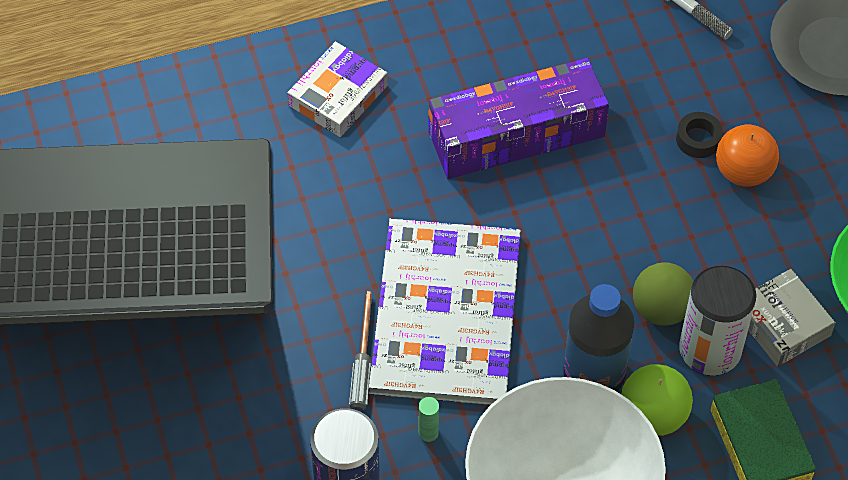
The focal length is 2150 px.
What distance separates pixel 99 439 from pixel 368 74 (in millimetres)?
523

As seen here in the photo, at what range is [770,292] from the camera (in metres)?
2.272

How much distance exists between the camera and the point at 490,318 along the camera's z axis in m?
2.272

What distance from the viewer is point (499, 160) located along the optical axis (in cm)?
238.4

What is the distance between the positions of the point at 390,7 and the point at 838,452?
0.741 metres

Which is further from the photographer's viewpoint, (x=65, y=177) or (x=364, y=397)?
(x=65, y=177)

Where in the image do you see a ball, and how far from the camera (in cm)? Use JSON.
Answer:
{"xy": [662, 293], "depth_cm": 223.5}

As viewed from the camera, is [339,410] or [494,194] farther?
[494,194]

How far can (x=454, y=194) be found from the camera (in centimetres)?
237.3

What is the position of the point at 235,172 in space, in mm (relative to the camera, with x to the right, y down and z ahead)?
(-208, -75, 2373)

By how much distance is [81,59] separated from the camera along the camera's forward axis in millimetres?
3411

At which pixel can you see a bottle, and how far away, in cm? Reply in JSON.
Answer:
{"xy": [599, 338], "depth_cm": 214.2}

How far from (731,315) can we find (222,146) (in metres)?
0.611

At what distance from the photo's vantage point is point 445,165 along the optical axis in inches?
93.36

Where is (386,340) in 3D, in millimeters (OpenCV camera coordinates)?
(-39, 106, 2258)

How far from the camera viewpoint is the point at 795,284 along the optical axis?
7.472ft

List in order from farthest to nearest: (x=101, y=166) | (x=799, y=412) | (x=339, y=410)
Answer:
(x=101, y=166)
(x=799, y=412)
(x=339, y=410)

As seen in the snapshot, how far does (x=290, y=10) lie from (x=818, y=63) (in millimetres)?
1214

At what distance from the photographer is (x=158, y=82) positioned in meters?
2.452
